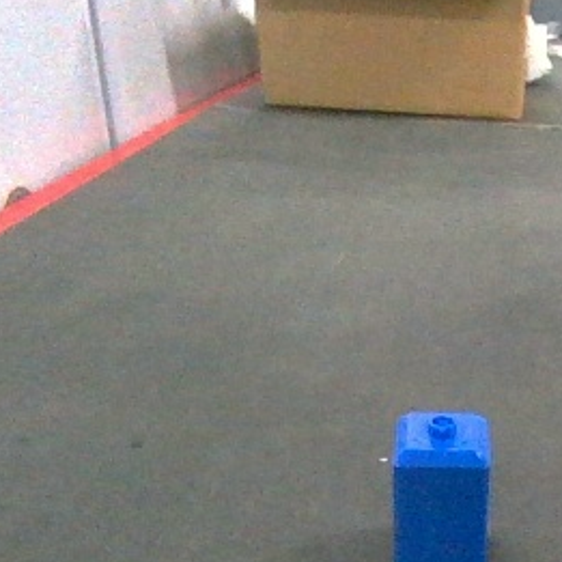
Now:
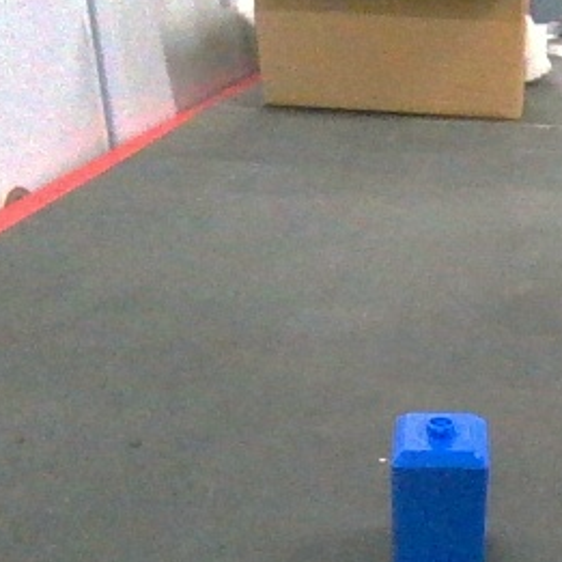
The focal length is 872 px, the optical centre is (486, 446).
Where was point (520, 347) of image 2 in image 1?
[521, 347]
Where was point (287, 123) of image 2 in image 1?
[288, 124]
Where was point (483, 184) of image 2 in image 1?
[484, 184]
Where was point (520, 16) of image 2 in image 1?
[520, 16]
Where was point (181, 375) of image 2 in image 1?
[183, 375]
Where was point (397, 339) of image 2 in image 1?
[398, 338]
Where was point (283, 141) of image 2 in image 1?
[284, 141]
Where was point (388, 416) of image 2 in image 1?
[390, 416]
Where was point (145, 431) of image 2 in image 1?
[146, 431]
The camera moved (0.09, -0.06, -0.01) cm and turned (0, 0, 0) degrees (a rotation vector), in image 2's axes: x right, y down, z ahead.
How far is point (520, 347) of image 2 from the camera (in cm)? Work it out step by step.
In image 1: (521, 347)
Lens distortion: small
Corrected for the turn = (521, 347) rotated by (0, 0, 0) degrees = (521, 347)
Shift in x = 521 - 520 = 1 px, too small to triangulate
Depth ≈ 67.7 cm
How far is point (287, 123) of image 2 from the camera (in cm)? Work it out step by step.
In image 1: (288, 124)
Lens distortion: small
Corrected for the turn = (288, 124) rotated by (0, 0, 0) degrees = (288, 124)
Shift in x = 288 - 287 = 1 px, too small to triangulate
Depth ≈ 138.4 cm
